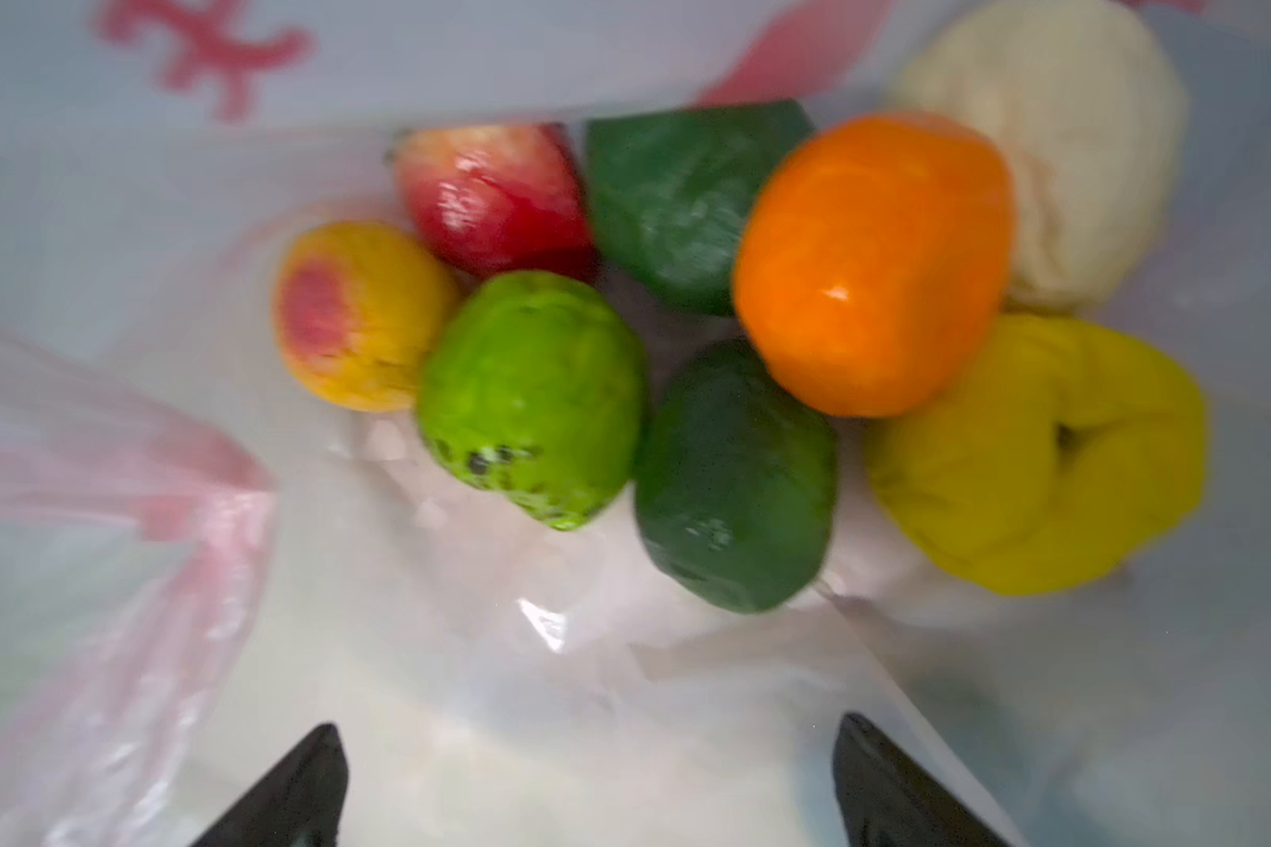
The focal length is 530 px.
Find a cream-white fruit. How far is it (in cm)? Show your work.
Location: (1055, 135)
Endpoints: (981, 4), (1139, 261)
Apparent span = √((1139 - 981)² + (261 - 4)²) = 302 px
Actual span ≈ 6.6 cm
Depth = focal length × actual span / apparent span = 530 × 6.6 / 302 = 11.6 cm
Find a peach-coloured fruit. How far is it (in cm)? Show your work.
Location: (362, 316)
Endpoints: (315, 394), (397, 229)
Apparent span = √((397 - 315)² + (394 - 229)²) = 184 px
Actual span ≈ 5.6 cm
Depth = focal length × actual span / apparent span = 530 × 5.6 / 184 = 16.1 cm
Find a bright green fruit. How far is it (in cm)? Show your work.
Location: (531, 391)
Endpoints: (438, 338), (639, 443)
Apparent span = √((639 - 438)² + (443 - 338)²) = 227 px
Actual span ≈ 6.6 cm
Depth = focal length × actual span / apparent span = 530 × 6.6 / 227 = 15.4 cm
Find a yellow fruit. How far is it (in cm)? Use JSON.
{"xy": [1039, 454], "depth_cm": 12.2}
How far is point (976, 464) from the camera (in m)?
0.13
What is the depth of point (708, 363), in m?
0.15
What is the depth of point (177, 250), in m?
0.25
